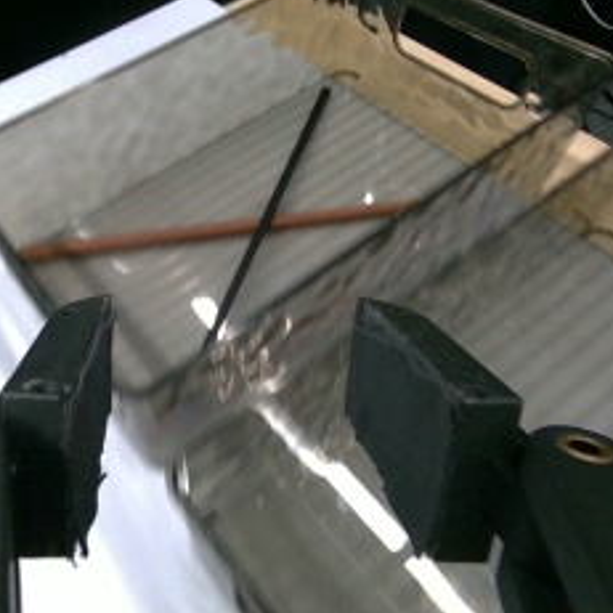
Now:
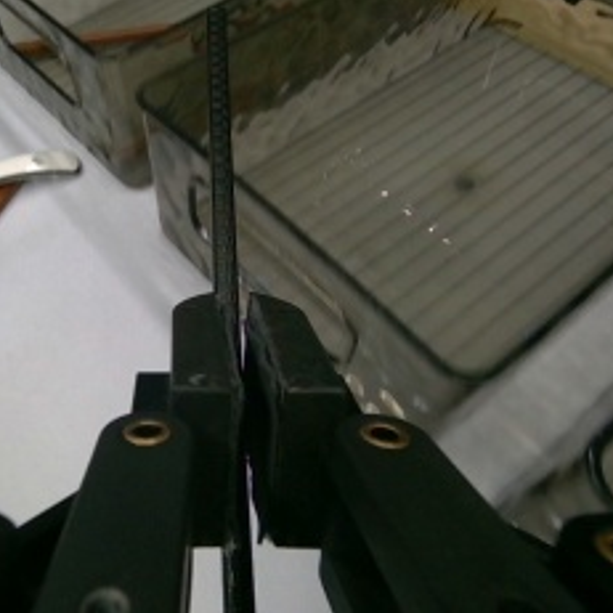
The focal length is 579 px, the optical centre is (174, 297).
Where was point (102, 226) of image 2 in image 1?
[121, 528]
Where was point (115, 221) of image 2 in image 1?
[137, 520]
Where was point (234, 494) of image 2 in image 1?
on the gripper
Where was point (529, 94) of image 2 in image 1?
out of view
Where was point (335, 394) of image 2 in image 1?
on the gripper
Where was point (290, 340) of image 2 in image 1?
on the gripper
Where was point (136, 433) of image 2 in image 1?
on the gripper
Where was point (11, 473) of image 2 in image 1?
out of view
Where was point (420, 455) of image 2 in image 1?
on the gripper
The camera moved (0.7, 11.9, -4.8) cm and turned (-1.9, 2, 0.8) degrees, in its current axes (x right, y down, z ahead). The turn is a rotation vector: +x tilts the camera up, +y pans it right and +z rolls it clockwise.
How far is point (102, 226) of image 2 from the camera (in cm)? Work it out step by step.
In image 1: (121, 528)
Lens distortion: small
With the camera's turn undone = (121, 528) rotated by (1.9, -2, -0.8) degrees = (104, 508)
Parallax in y = 508 - 226 = 282 px
Pixels from centre = 508 - 297 = 211 px
Depth = (focal length × move down - pixels from centre × move ahead) / parallax = (579 × 11.9 - 211 × (-4.8)) / 282 = (6890.1 - (-1012.8)) / 282 = 7902.9 / 282 = 28.0 cm
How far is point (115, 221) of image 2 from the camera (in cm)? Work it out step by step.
In image 1: (137, 520)
Lens distortion: small
With the camera's turn undone = (137, 520) rotated by (1.9, -2, -0.8) degrees = (120, 499)
Parallax in y = 499 - 221 = 278 px
Pixels from centre = 499 - 297 = 202 px
Depth = (focal length × move down - pixels from centre × move ahead) / parallax = (579 × 11.9 - 202 × (-4.8)) / 278 = (6890.1 - (-969.6)) / 278 = 7859.7 / 278 = 28.3 cm
